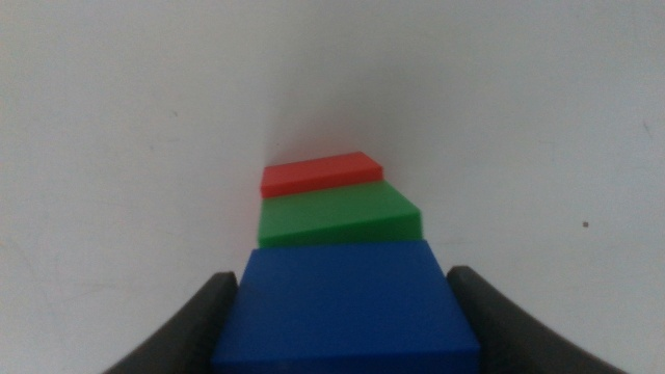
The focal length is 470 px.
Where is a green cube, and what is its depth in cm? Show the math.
Pixel: (358, 213)
Edges: (260, 217), (418, 209)
Apparent size = sqrt((418 - 260)^2 + (217 - 209)^2) = 158 px
Physical size: about 6.6 cm
Distance from the camera = focal length * physical size / apparent size = 470 * 6.6 / 158 = 19.6 cm
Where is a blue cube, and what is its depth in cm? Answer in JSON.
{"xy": [345, 310], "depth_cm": 11.3}
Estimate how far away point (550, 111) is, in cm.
24.9
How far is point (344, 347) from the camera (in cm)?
9.9
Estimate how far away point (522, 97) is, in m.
0.24
